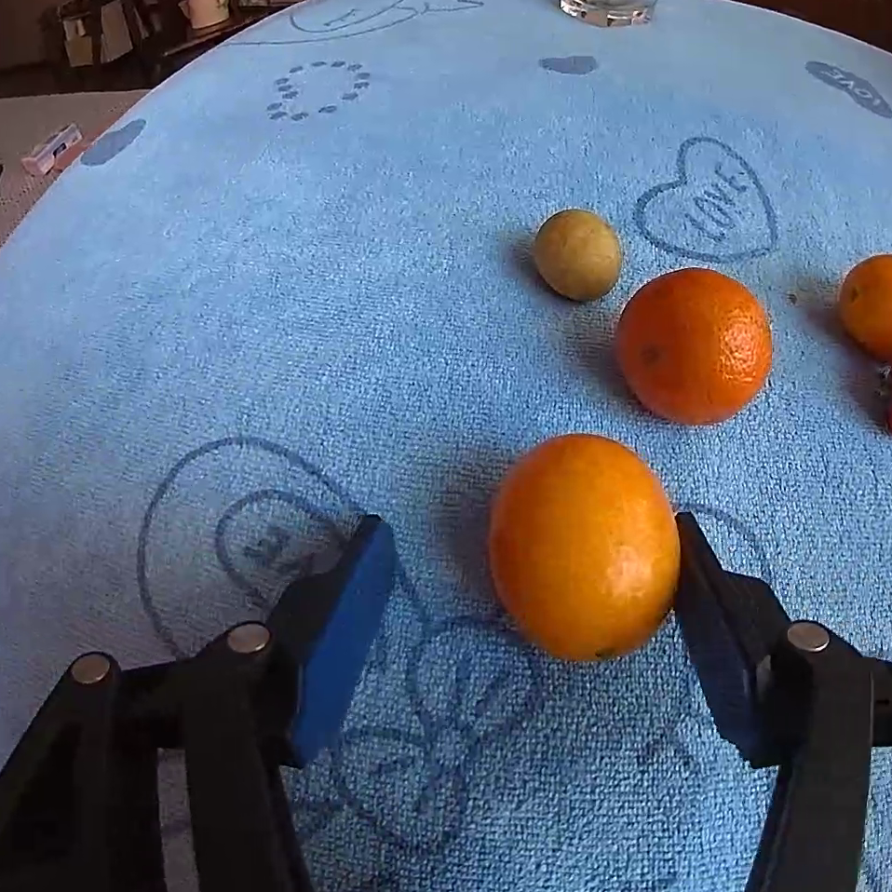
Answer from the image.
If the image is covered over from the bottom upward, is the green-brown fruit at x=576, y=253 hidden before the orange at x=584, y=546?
No.

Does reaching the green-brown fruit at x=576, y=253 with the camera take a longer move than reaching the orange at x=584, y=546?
Yes.

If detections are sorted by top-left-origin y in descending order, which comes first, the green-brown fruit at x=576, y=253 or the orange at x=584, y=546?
The orange.

